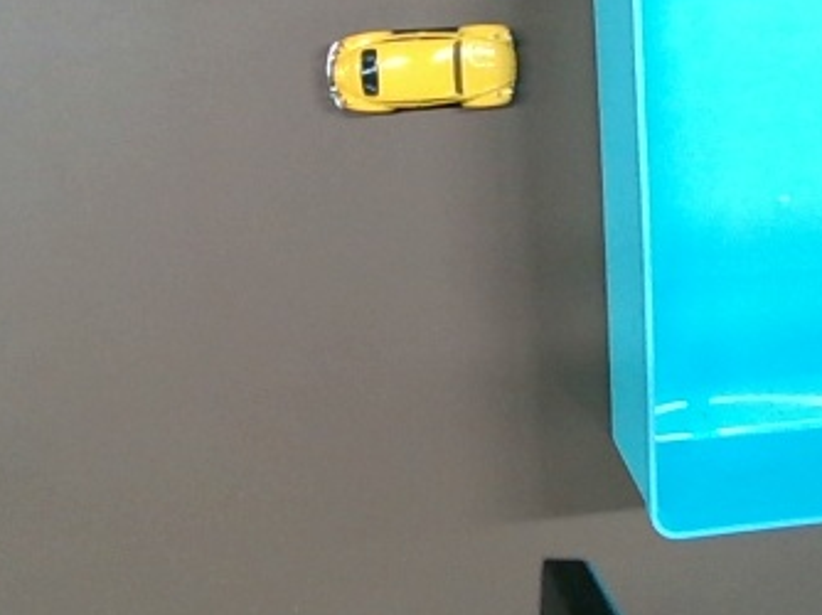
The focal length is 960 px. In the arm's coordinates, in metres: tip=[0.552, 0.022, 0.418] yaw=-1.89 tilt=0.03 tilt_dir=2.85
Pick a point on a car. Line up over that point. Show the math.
Car: pixel (385, 72)
Going straight down, the gripper lands at: (308, 224)
Offset right in the image ≈ 0.047 m
Offset up in the image ≈ 0.093 m
Image right, in the arm's axes = (cos(yaw), sin(yaw)) = (cos(-1.89), sin(-1.89)) = (-0.314, -0.949)
Image up, in the arm's axes = (-sin(yaw), cos(yaw)) = (0.949, -0.314)
Move = offset right * image right + offset up * image up = 0.047 * (-0.314, -0.949) + 0.093 * (0.949, -0.314) = (0.073, -0.074) m
Goal = tip + move = (0.552, 0.022) + (0.073, -0.074) = (0.625, -0.052) m
Length of the move = sqrt(0.073^2 + (-0.074)^2) = 0.104 m
Lined up before moving (within 0.02 m)? 0.104 >= 0.02, so no
